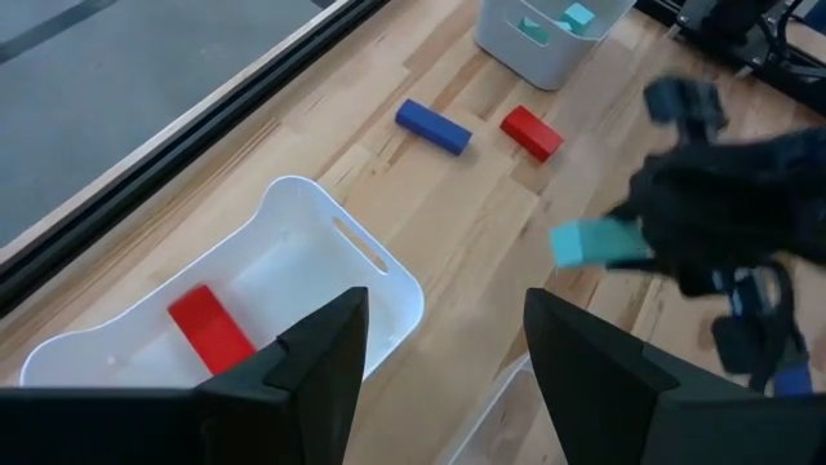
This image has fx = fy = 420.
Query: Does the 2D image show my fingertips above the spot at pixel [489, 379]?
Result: yes
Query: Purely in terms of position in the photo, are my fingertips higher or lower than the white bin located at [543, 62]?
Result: lower
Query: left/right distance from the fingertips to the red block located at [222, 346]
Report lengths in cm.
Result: left: 14.4
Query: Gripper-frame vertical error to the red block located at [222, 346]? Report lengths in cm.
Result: down: 11.4
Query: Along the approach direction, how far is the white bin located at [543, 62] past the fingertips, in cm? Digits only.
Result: 39.7
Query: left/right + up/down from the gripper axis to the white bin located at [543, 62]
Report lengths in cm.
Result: right: 12.9 / up: 7.9
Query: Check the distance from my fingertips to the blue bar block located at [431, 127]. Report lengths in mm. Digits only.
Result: 333
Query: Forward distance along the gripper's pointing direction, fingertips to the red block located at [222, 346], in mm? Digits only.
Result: 148
